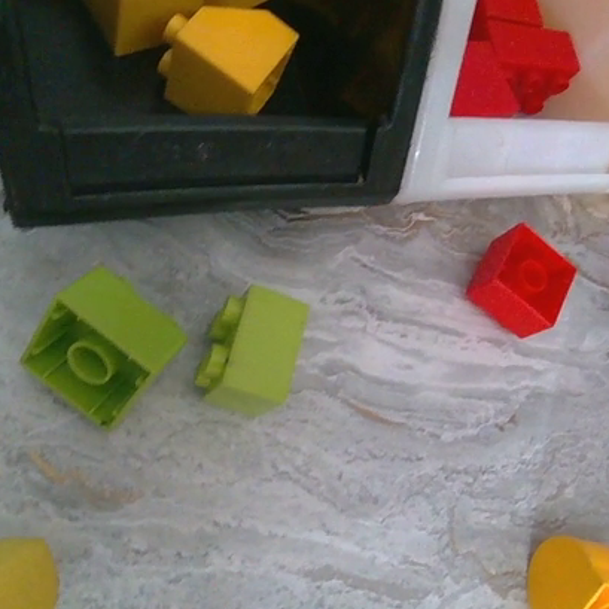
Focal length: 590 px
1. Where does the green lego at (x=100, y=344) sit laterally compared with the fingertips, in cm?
6.5 cm to the left
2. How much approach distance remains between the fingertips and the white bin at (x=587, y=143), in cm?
17.7 cm
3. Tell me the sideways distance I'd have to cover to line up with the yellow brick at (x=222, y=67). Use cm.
3.9 cm to the left
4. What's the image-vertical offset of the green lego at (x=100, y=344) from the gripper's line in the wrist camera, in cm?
0.7 cm up
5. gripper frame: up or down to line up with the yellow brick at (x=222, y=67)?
up
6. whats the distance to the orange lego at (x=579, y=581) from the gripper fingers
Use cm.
13.9 cm
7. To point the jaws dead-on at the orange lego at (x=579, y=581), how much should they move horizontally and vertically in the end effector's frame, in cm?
8.0 cm to the right; 8.4 cm down
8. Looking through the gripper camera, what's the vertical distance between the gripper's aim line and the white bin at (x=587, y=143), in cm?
4.7 cm up
